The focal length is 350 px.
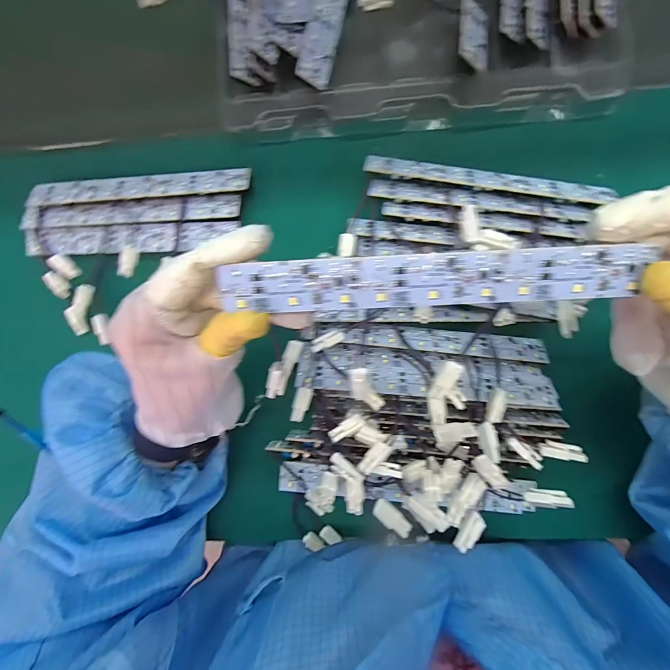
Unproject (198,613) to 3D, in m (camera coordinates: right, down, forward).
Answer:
(-0.098, 0.200, 0.251)

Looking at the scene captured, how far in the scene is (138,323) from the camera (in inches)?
6.45

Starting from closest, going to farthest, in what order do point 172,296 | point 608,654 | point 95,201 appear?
1. point 172,296
2. point 608,654
3. point 95,201

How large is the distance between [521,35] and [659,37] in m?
0.16

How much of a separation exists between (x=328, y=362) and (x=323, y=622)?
165mm

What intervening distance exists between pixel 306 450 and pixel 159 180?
0.854 feet

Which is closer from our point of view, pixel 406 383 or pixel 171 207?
pixel 406 383

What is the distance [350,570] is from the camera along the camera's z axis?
239mm

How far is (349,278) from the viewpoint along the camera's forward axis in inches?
6.17

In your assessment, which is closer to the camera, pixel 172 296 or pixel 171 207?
pixel 172 296

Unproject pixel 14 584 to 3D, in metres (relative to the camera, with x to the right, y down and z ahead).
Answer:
(-0.226, 0.175, 0.247)

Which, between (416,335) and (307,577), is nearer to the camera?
(307,577)

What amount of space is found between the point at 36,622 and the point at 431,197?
41.3cm

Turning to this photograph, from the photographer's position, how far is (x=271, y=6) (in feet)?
0.90

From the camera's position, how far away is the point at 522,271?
0.510 ft

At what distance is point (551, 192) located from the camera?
0.27 meters

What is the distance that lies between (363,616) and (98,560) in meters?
0.17

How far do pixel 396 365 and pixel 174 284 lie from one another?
0.18 metres

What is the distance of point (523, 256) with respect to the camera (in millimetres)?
153

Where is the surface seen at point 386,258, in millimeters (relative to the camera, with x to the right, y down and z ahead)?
(23, -33, 153)

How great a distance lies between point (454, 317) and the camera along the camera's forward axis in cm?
27.9

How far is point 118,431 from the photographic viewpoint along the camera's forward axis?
0.729ft

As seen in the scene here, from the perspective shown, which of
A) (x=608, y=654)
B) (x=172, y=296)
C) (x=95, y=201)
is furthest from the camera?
(x=95, y=201)
